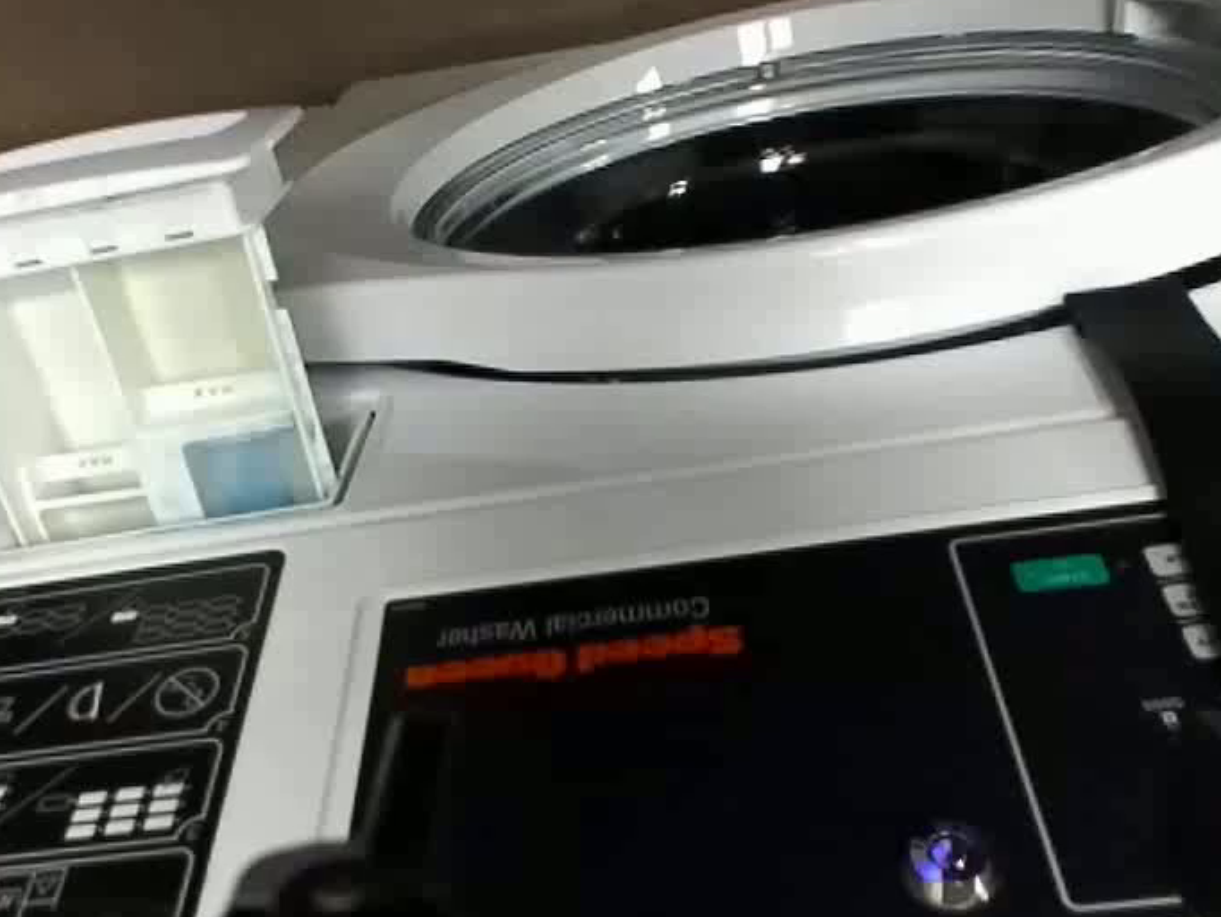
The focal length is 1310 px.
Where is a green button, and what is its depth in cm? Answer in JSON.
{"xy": [1060, 574], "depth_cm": 34.7}
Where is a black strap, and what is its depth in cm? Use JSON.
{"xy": [1216, 412], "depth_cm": 37.7}
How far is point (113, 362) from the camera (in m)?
0.424
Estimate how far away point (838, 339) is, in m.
0.458
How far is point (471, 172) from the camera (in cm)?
71.3
